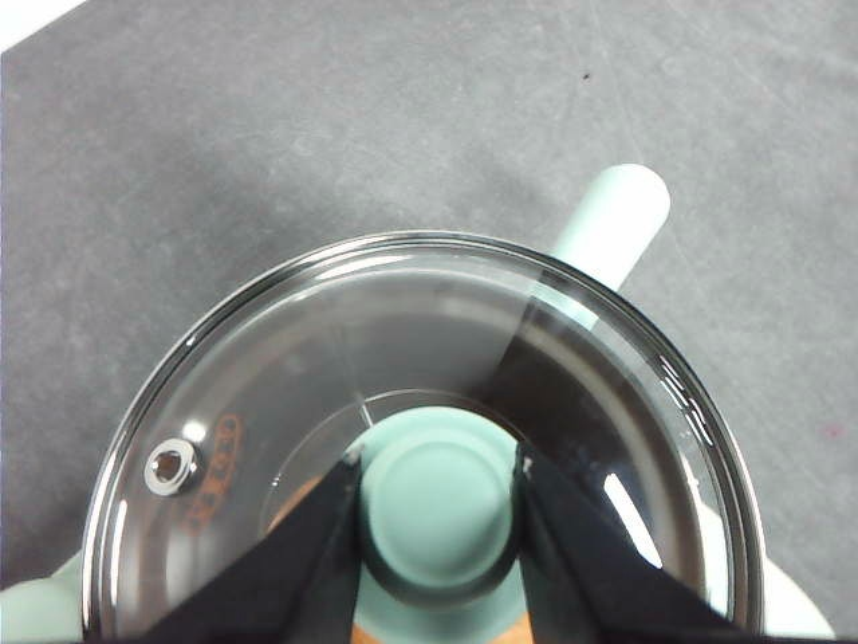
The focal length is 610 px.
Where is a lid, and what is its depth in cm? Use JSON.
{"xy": [370, 329], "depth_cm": 17.4}
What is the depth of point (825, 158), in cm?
38.5
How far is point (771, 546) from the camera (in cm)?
30.2
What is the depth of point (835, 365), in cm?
33.6
